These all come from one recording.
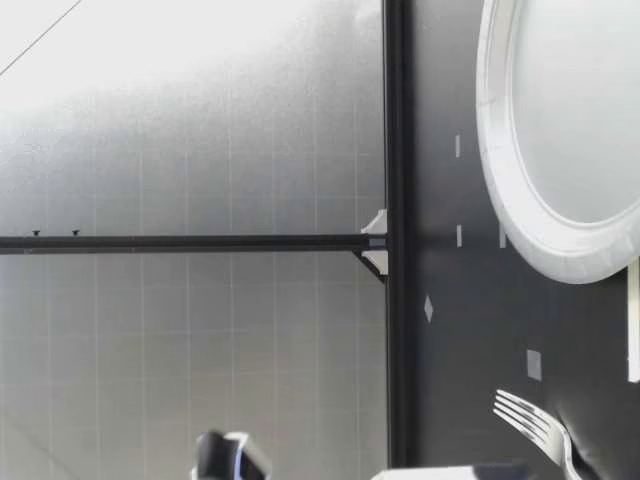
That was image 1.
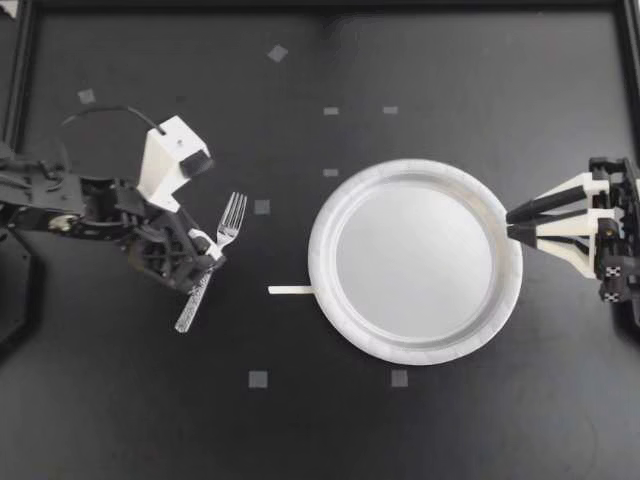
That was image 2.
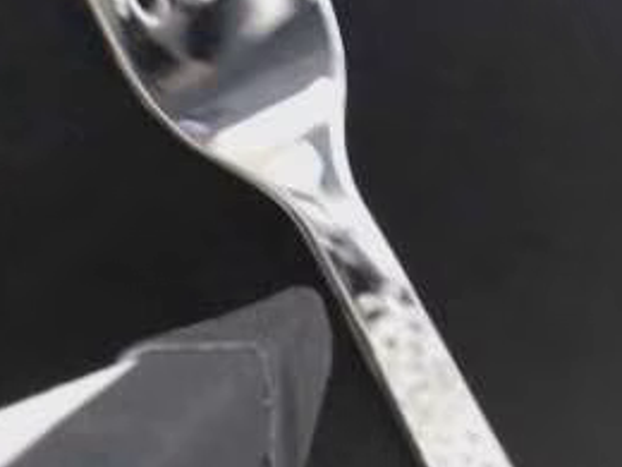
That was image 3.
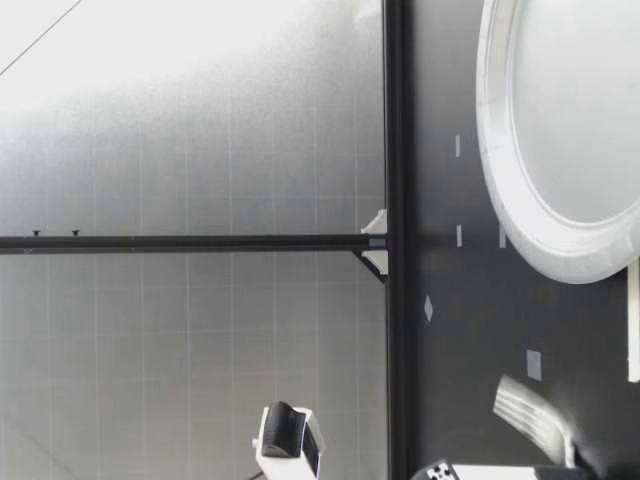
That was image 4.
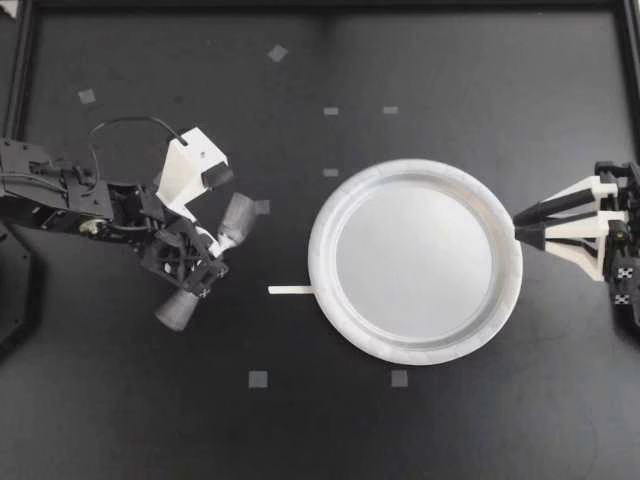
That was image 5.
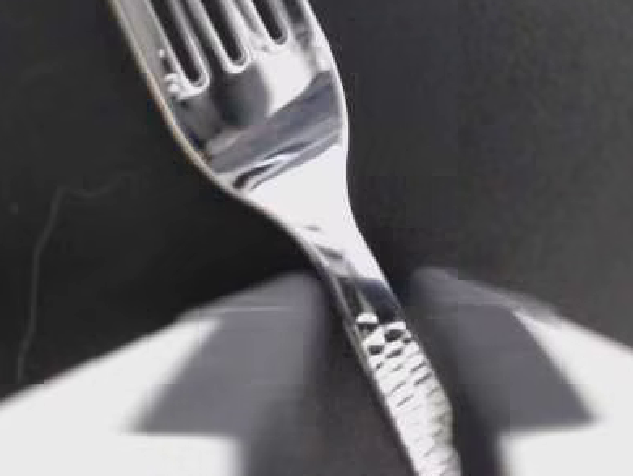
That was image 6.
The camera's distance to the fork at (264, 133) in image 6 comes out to 15.2 centimeters.
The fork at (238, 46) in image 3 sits 19.0 centimeters from the camera.
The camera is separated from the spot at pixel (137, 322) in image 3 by 19.6 centimeters.
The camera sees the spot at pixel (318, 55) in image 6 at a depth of 15.2 centimeters.
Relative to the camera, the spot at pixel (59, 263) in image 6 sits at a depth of 15.5 centimeters.
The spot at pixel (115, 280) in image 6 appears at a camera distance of 15.7 centimeters.
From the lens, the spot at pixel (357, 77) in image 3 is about 19.3 centimeters away.
